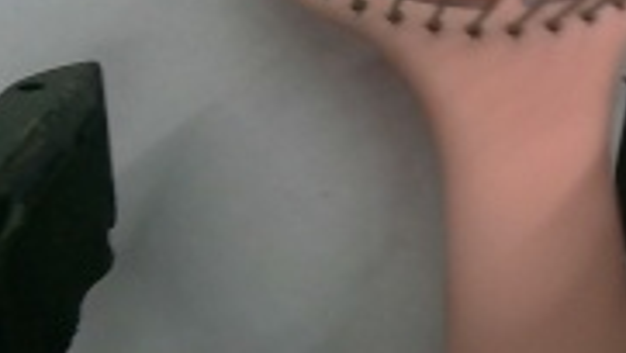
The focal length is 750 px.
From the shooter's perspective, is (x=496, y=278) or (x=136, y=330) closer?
(x=496, y=278)

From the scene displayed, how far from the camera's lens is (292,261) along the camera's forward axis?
0.356 feet

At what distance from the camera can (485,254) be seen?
0.088 m

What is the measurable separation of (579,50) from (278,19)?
0.045 metres

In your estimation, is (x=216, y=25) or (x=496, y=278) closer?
(x=496, y=278)

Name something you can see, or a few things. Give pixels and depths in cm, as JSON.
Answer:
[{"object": "handle", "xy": [541, 302], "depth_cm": 8.6}]

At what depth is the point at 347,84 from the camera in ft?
0.368

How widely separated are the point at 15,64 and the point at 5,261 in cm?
5.3

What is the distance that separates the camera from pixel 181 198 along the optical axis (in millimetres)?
110

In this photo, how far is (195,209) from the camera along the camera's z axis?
110 mm

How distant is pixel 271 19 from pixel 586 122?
0.049m

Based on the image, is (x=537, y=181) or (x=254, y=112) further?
(x=254, y=112)

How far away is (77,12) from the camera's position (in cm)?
11.4

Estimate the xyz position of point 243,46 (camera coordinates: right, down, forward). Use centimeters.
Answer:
(-1.0, -2.0, 11.3)

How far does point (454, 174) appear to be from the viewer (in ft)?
0.298

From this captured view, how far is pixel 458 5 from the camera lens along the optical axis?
0.092 m

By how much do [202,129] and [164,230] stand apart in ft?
0.052

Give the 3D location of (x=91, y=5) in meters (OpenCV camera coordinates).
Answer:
(-0.034, -0.026, 0.114)
